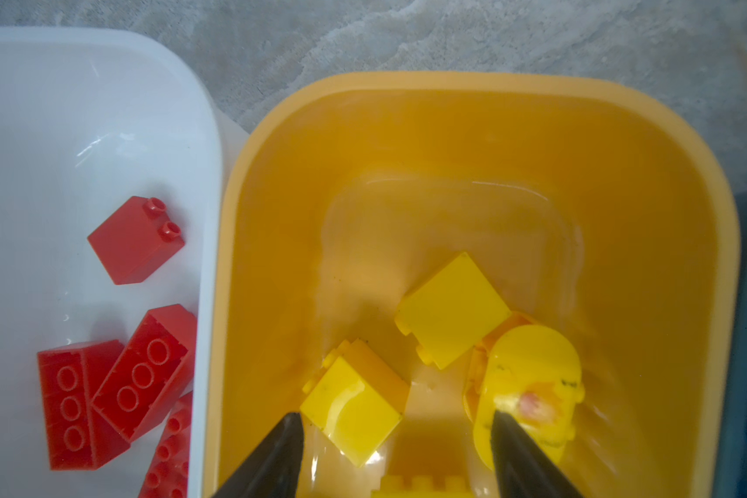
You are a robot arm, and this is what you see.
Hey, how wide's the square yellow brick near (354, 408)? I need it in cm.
3.9 cm
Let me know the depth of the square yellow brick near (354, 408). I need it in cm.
13.3 cm
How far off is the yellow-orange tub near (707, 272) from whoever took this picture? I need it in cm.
8.7 cm
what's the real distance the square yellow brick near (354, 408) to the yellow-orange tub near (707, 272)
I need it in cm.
13.5 cm
